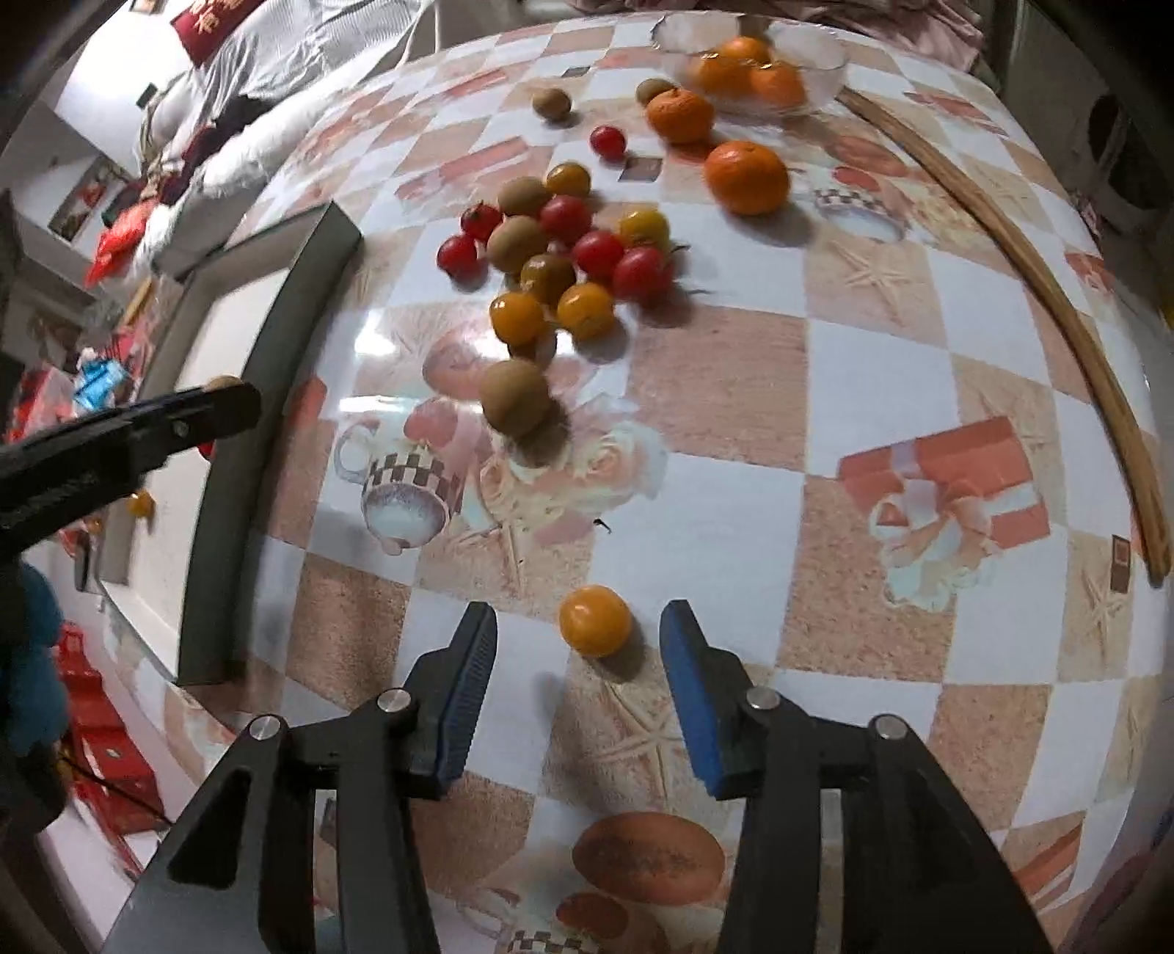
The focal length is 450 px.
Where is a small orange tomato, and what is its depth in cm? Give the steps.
Position in the image: (595, 621)
Opposite edges: (578, 589), (614, 656)
Apparent size = √((614 - 578)² + (656 - 589)²) = 76 px
Physical size ≈ 2.3 cm
Depth = focal length × physical size / apparent size = 450 × 2.3 / 76 = 13.6 cm
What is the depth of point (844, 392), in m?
0.136
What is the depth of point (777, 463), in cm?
13.7
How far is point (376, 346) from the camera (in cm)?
19.6
